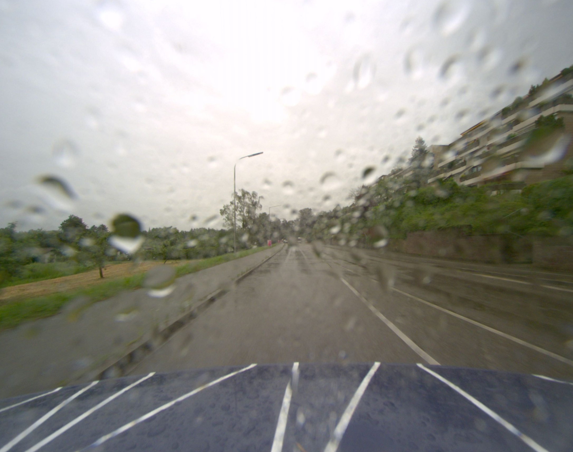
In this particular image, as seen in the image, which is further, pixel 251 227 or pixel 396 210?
pixel 251 227

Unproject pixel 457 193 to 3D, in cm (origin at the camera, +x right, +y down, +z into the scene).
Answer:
(1301, -244, 1778)

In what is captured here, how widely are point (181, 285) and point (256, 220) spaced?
48368 mm

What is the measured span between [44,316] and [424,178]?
5199 cm

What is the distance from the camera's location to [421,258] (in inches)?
646

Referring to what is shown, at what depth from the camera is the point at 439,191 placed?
1896 centimetres

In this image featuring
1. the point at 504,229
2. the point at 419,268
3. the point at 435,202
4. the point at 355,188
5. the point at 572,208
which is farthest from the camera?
the point at 355,188

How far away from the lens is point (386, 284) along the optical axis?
325 inches

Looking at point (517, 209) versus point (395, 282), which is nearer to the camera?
point (395, 282)

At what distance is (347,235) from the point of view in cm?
4565

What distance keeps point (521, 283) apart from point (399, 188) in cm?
4200

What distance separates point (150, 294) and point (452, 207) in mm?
19178

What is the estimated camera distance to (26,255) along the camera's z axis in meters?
16.5

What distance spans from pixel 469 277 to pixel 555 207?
4.40m

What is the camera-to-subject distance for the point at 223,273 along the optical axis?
452 inches

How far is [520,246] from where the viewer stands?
40.1 ft

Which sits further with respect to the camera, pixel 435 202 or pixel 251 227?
pixel 251 227

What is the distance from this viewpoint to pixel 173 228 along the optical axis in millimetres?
48810

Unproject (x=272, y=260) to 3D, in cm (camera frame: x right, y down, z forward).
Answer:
(-119, 300, 2086)

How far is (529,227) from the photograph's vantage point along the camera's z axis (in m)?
11.8

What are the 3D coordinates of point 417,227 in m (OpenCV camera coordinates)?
(10.43, 0.12, 18.60)

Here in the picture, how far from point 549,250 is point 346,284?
8535 millimetres

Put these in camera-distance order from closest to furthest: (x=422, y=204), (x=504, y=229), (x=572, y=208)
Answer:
(x=572, y=208)
(x=504, y=229)
(x=422, y=204)
